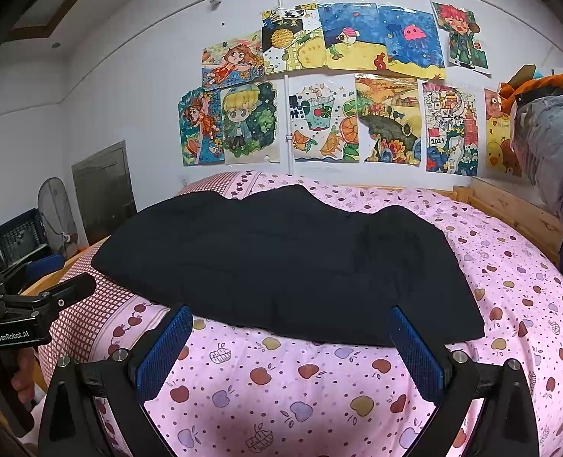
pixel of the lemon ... Not in frame.
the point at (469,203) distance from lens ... 65.5 cm.
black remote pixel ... No black remote visible.
